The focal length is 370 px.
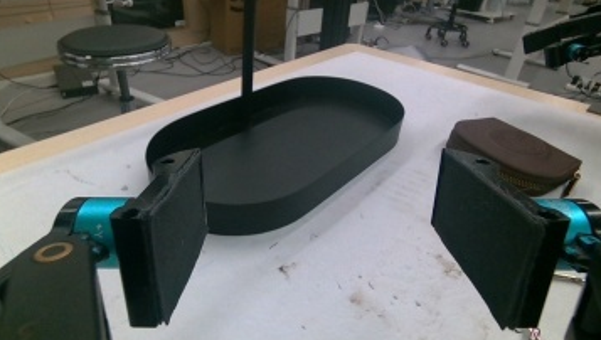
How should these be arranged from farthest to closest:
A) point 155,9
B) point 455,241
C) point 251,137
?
point 155,9
point 251,137
point 455,241

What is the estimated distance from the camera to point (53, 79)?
2.005 m

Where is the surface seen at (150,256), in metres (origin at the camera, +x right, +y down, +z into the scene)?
(-0.029, 0.017, 0.071)

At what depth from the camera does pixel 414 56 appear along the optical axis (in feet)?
6.612

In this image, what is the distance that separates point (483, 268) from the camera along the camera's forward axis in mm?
88

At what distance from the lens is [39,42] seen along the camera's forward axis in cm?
145.3

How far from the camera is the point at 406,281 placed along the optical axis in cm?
24.5

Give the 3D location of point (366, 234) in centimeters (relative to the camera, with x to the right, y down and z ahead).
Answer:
(5.0, 4.9, 28.0)

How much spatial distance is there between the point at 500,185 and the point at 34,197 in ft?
1.077

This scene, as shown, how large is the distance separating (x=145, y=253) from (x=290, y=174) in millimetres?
268

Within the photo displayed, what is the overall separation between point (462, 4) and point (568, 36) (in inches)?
152.29

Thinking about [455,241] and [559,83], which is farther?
[559,83]

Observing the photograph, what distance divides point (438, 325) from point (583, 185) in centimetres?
25.0

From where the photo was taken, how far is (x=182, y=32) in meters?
2.624

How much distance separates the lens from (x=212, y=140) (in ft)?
1.218

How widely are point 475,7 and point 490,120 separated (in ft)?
13.283

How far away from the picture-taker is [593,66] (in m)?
2.789

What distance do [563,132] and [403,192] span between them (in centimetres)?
27.5

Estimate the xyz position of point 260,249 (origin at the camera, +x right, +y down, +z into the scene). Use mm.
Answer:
(-29, 57, 258)

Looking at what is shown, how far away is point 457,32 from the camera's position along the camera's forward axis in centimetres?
355.2

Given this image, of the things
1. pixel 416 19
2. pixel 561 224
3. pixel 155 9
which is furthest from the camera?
pixel 416 19

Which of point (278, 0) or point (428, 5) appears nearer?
point (278, 0)

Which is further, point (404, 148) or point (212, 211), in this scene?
point (404, 148)
